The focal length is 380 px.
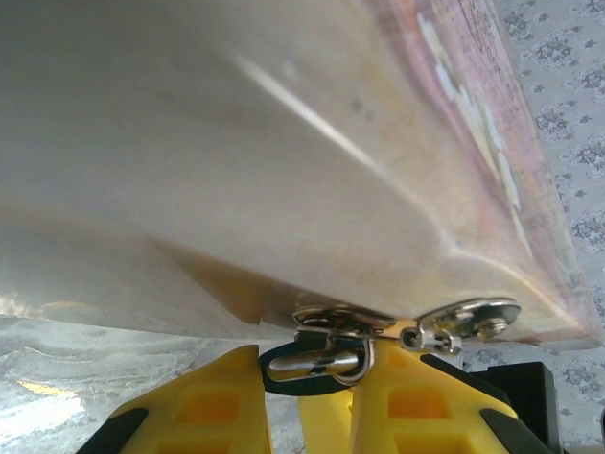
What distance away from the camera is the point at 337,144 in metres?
0.049

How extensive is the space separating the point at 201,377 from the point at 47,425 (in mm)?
104

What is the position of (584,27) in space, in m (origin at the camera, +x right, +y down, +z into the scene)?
(0.431, -0.305, 0.572)

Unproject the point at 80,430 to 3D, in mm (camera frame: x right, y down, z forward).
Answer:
(-86, 79, 144)

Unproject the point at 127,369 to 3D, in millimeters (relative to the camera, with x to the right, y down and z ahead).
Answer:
(-74, 60, 158)

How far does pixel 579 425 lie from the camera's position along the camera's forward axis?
1.835ft

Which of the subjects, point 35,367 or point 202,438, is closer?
point 202,438

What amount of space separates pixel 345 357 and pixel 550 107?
67.9 cm

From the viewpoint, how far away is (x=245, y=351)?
85mm

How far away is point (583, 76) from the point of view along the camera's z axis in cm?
56.9

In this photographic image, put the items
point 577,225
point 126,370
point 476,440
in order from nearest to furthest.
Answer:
point 476,440, point 126,370, point 577,225

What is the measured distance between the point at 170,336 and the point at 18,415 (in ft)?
0.200

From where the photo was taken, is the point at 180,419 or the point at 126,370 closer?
the point at 180,419

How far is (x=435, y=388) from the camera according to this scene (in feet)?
0.229

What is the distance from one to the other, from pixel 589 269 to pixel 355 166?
66.0cm

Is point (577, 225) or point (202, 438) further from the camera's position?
point (577, 225)

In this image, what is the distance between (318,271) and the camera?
2.77 inches

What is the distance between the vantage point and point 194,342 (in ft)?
0.611

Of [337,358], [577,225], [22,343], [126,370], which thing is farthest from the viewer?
[577,225]

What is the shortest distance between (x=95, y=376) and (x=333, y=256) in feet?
0.429

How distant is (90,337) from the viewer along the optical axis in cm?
14.5

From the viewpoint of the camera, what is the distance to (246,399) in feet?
0.217

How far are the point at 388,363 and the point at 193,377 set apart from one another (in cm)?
4.0
